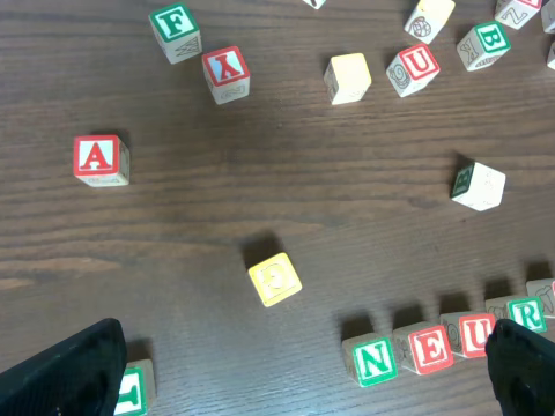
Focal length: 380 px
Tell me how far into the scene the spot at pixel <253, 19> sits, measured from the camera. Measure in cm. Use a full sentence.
The z-distance from the camera to the spot at pixel <253, 19> is 34.6 centimeters.
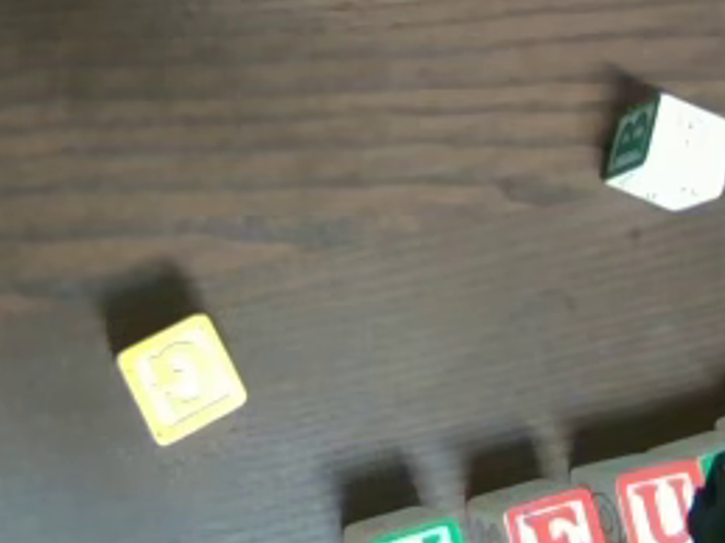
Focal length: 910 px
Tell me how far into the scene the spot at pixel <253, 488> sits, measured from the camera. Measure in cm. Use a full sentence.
The z-distance from the camera to the spot at pixel <253, 488> is 30.4 centimeters.
